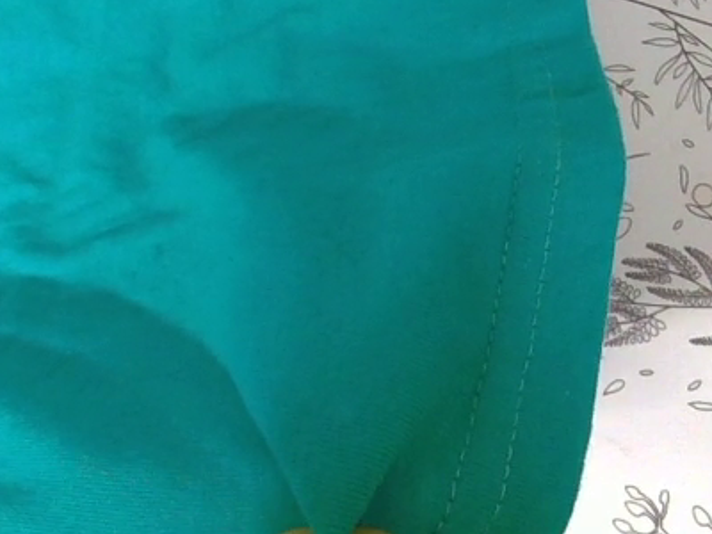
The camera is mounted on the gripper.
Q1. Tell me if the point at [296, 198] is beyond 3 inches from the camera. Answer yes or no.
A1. yes

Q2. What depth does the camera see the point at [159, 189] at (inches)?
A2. Somewhere near 6.9 inches.

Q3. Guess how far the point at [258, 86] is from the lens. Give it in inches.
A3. It's about 7.1 inches away.

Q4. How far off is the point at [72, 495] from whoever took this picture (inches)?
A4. Close to 6.1 inches.

